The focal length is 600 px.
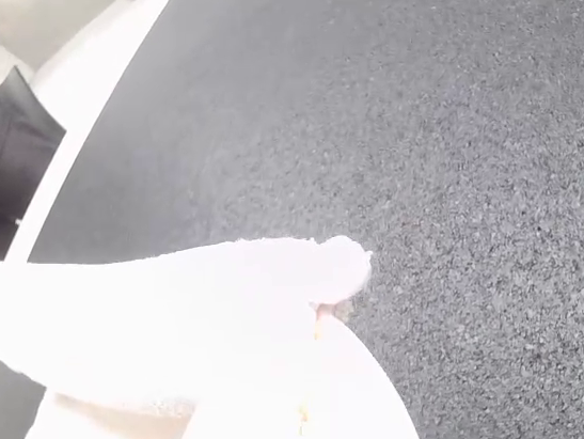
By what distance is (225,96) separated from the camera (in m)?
0.504

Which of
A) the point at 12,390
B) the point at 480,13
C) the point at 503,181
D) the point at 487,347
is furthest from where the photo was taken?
the point at 12,390

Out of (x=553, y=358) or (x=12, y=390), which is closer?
(x=553, y=358)

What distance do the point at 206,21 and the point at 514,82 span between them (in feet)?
1.549

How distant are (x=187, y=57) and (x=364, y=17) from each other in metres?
0.286

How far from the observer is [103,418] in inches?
13.80

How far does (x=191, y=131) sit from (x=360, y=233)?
0.859 feet

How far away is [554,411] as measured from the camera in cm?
18.2

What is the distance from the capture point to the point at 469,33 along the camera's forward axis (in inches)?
12.65

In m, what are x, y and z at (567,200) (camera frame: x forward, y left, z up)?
(0.223, -0.115, 0.009)

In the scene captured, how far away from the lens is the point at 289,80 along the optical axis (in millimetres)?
438

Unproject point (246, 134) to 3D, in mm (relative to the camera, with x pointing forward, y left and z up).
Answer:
(441, 34, 64)

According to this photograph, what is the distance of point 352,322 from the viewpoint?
0.275 m

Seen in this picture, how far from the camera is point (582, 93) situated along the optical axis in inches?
9.51

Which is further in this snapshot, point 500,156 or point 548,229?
point 500,156

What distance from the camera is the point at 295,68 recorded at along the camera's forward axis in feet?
1.452

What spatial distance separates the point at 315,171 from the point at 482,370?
0.583 ft

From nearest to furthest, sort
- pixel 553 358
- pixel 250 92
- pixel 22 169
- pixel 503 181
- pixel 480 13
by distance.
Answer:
pixel 553 358 < pixel 503 181 < pixel 480 13 < pixel 250 92 < pixel 22 169

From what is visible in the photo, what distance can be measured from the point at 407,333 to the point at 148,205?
312 mm

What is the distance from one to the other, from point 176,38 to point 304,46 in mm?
317

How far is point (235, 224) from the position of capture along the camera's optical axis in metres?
0.388

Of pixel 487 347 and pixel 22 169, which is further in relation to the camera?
pixel 22 169

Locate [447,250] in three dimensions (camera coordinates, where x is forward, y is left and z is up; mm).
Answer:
(257, -70, -14)
